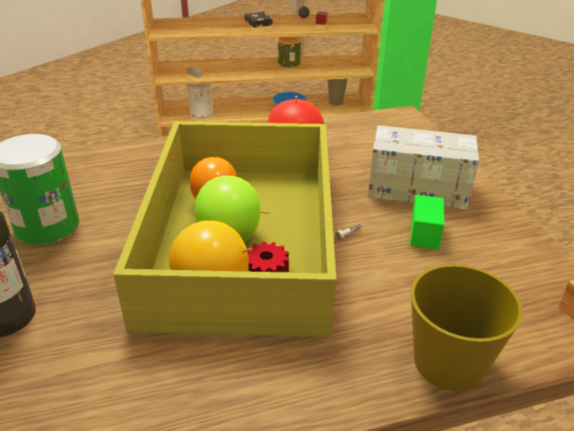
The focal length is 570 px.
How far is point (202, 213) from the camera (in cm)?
61.8
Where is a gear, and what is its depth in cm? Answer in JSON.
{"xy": [268, 258], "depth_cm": 63.0}
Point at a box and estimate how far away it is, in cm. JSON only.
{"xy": [423, 166], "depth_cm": 70.6}
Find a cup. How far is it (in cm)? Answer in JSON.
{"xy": [463, 314], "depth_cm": 53.9}
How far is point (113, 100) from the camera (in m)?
2.661
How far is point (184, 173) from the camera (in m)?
0.787
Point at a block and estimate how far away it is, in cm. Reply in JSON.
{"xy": [427, 222], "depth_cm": 64.6}
